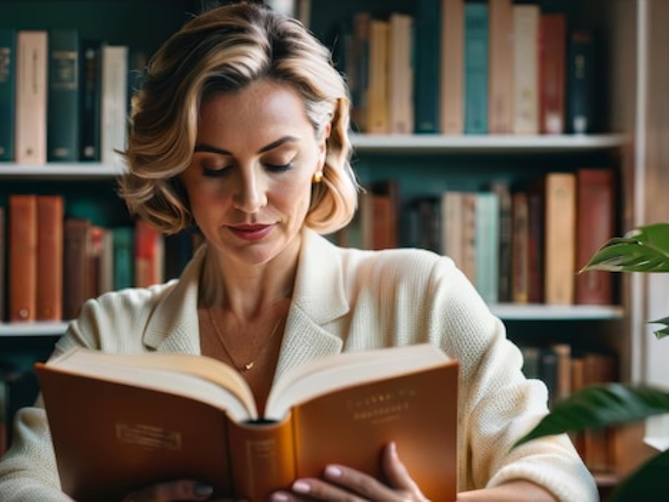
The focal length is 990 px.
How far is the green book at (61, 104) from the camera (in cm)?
222.1
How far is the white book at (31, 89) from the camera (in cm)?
220.9
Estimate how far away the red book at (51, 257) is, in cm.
223.6
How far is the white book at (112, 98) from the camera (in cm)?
223.6
